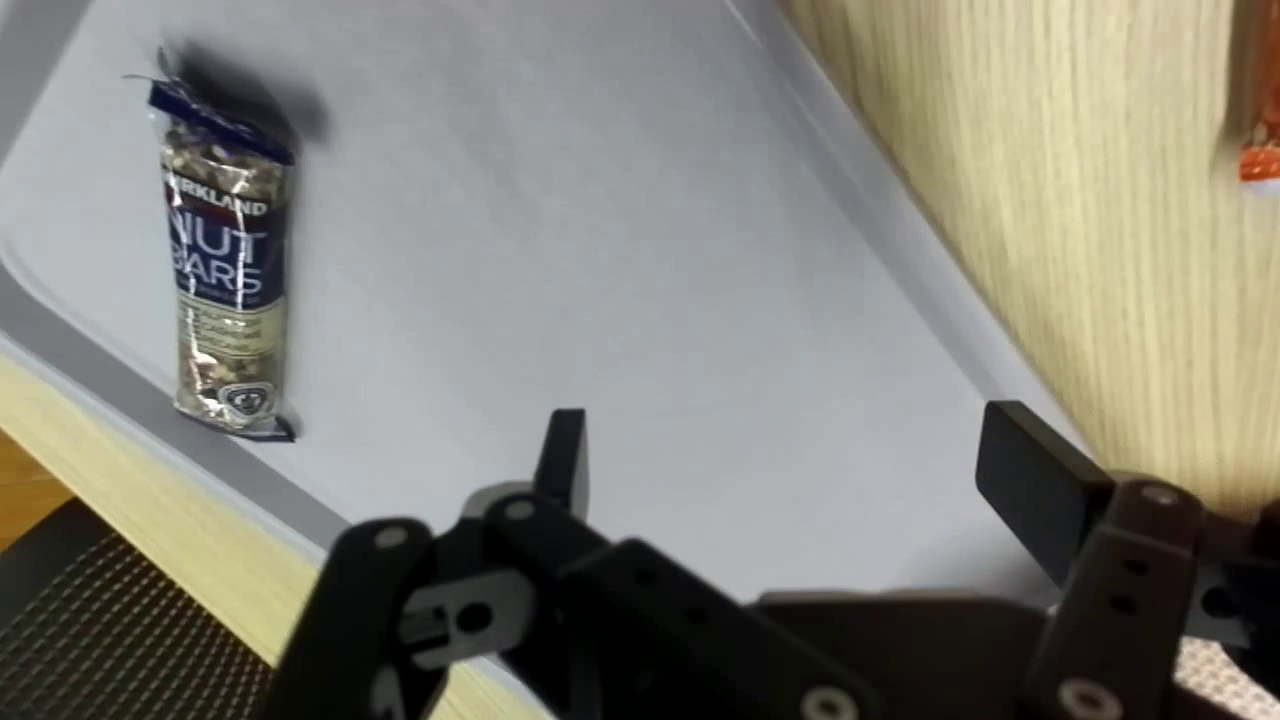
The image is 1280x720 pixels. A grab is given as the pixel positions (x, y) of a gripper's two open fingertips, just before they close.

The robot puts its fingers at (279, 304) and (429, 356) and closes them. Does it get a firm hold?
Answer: No

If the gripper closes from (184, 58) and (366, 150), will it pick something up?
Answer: No

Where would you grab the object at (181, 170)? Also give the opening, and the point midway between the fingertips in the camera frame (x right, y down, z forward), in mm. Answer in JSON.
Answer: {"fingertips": [[165, 264], [314, 321]], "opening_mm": 53, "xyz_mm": [-143, -21, 258]}

